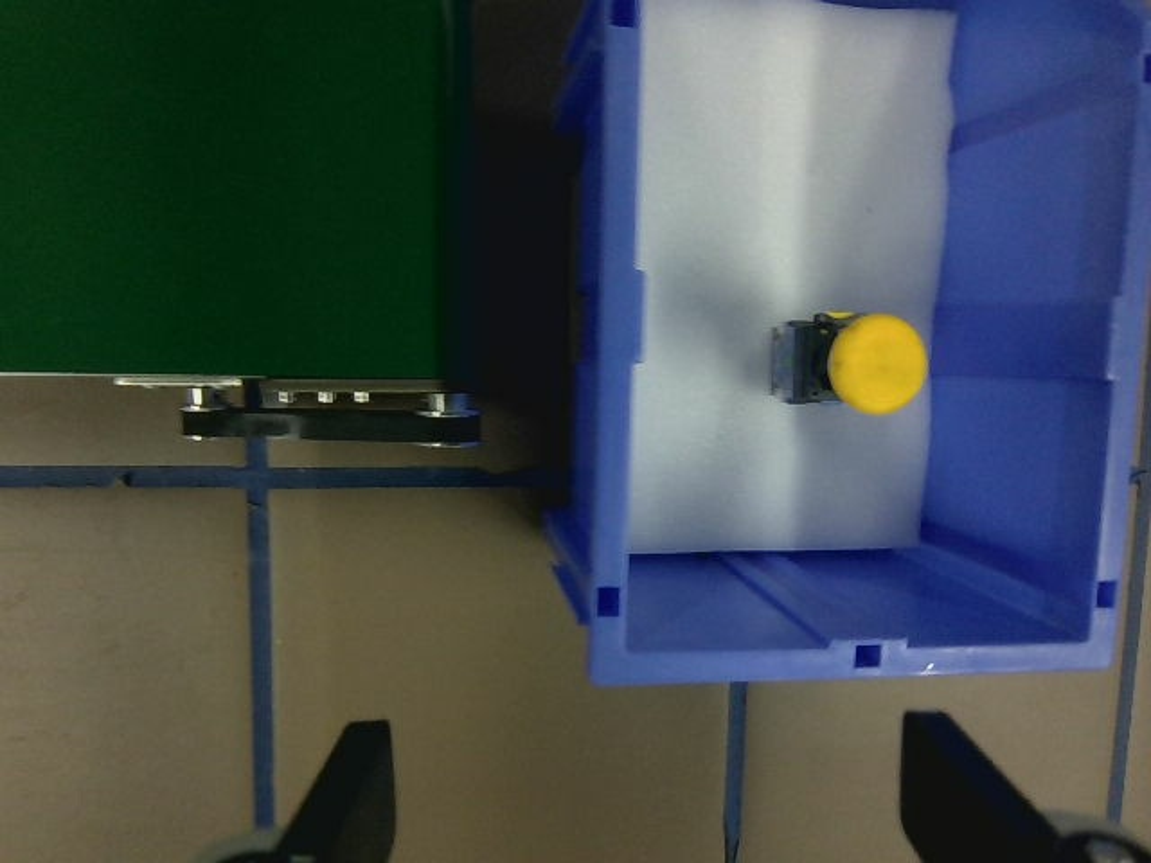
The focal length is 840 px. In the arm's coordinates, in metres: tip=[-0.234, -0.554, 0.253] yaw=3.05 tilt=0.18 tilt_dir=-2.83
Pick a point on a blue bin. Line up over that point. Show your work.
Blue bin: pixel (1009, 583)
Going straight down, the gripper lands at: (521, 529)
Error right in the image: about 0.196 m
Error up in the image: about -0.018 m
Image right, in the arm's axes = (cos(yaw), sin(yaw)) = (cos(3.05), sin(3.05)) = (-0.996, 0.091)
Image up, in the arm's axes = (-sin(yaw), cos(yaw)) = (-0.091, -0.996)
Move = error right * image right + error up * image up = 0.196 * (-0.996, 0.091) + (-0.018) * (-0.091, -0.996) = (-0.194, 0.036) m
Target = tip + move = (-0.234, -0.554) + (-0.194, 0.036) = (-0.428, -0.518) m
Distance to move = sqrt((-0.194)^2 + 0.036^2) = 0.197 m
Lined up before the move (within 0.02 m)? 0.197 >= 0.02, so no
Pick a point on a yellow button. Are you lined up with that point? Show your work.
Yellow button: pixel (876, 364)
Going straight down, the gripper lands at: (521, 529)
Error right in the image: about 0.126 m
Error up in the image: about 0.075 m
Image right, in the arm's axes = (cos(yaw), sin(yaw)) = (cos(3.05), sin(3.05)) = (-0.996, 0.091)
Image up, in the arm's axes = (-sin(yaw), cos(yaw)) = (-0.091, -0.996)
Move = error right * image right + error up * image up = 0.126 * (-0.996, 0.091) + 0.075 * (-0.091, -0.996) = (-0.132, -0.063) m
Target = tip + move = (-0.234, -0.554) + (-0.132, -0.063) = (-0.366, -0.617) m
Distance to move = sqrt((-0.132)^2 + (-0.063)^2) = 0.146 m
Lined up (within 0.02 m)? 0.146 >= 0.02, so no
